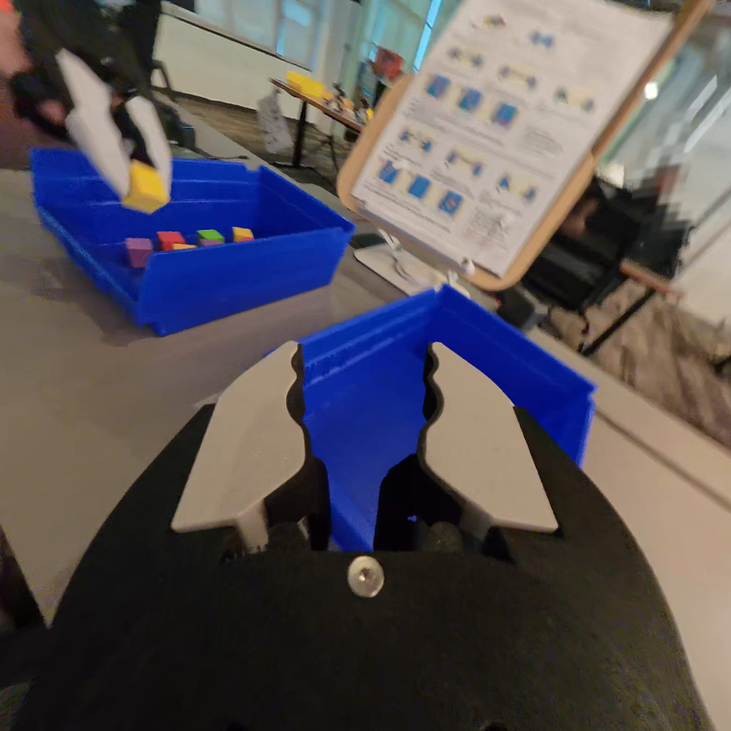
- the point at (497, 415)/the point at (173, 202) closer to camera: The point at (497, 415)
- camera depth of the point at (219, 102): 459 cm
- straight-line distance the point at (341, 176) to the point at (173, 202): 26 cm
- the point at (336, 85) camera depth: 265 cm
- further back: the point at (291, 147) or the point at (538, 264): The point at (291, 147)
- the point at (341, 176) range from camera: 52 cm
